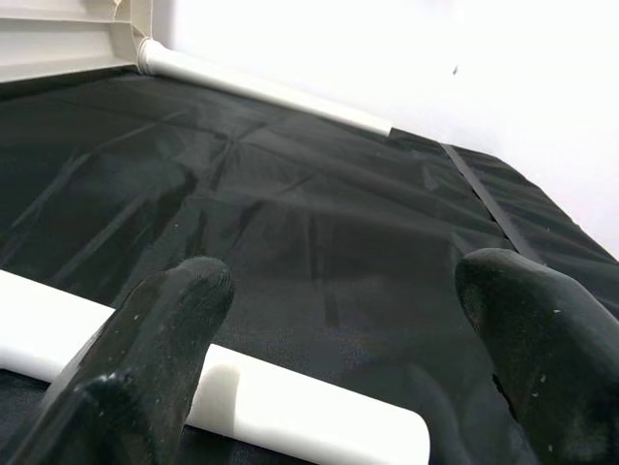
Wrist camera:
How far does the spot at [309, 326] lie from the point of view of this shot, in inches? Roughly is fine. Looks like 8 in.
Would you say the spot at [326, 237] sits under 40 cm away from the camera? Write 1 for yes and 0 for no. 1
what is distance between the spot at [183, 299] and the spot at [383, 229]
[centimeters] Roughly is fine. About 27 cm apart.
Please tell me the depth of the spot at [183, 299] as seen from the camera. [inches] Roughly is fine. It's roughly 3 in from the lens.
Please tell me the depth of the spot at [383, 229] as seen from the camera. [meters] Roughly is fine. The depth is 0.32 m.
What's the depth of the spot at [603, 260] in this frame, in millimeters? Approximately 396 mm.
